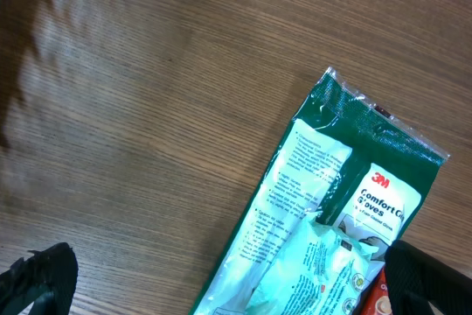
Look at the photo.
gripper advance to level with the packet located at (352, 170) = 5.2 inches.
left/right shift for the packet located at (352, 170) = 3.7 inches to the right.
